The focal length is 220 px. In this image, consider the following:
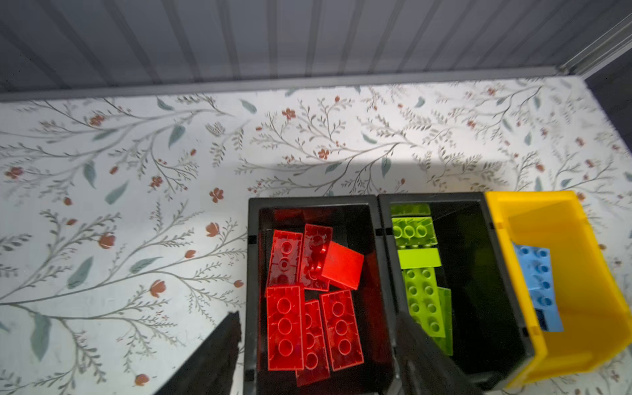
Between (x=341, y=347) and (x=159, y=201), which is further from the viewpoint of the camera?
(x=159, y=201)

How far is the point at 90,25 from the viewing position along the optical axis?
0.815ft

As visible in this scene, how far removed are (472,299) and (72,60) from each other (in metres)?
0.541

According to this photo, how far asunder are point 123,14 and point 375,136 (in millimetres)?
329

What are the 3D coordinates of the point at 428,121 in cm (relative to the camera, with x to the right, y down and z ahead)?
(17.9, -11.3, 35.7)

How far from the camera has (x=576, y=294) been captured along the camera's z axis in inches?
9.45

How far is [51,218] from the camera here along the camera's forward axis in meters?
0.235

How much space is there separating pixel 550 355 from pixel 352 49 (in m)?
0.428

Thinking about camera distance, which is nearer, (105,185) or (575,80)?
(105,185)

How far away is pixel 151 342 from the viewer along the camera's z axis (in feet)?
0.709

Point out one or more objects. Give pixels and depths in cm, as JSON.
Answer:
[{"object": "red bin", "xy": [308, 200], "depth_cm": 20.3}, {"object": "green bin", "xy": [428, 198], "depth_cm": 22.2}]

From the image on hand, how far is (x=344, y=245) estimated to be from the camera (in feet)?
0.886

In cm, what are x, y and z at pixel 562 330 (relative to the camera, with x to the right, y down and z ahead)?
(27.4, 13.8, 24.8)

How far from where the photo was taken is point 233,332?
0.088m

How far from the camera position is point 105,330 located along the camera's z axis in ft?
0.700

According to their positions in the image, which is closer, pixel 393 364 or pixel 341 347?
pixel 393 364

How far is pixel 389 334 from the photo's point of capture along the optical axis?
17.8 centimetres

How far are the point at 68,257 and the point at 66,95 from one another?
0.209 meters
